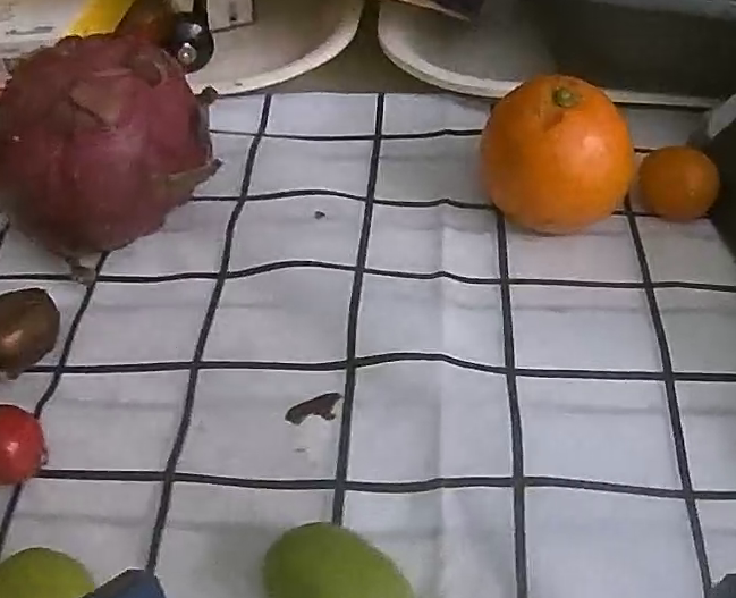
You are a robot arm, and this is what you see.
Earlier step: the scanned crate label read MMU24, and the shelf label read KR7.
Is the separation between the red cherry tomato near [9, 443] and the camera under 5 inches? Yes or no?
Answer:
no
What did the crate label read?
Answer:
The crate label read MMU24.
So how far away from us is the green fruit near [341, 590] in this picture in inches? No need to be exact.
Answer:
7 inches
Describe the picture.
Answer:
Various fruits sit around the edges of a white cloth with dark grid lines, with some clutter behind them.
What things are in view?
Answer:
A dragon fruit, two orange fruits, a brown fruit, a red fruit, two green fruits and a checked cloth are in view.
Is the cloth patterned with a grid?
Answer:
Yes, it has dark grid lines.
What is the Euclidean distance between the purple dragon fruit near [94, 159] and the spot at [345, 78] in inches? No need to be exact.
Answer:
5 inches
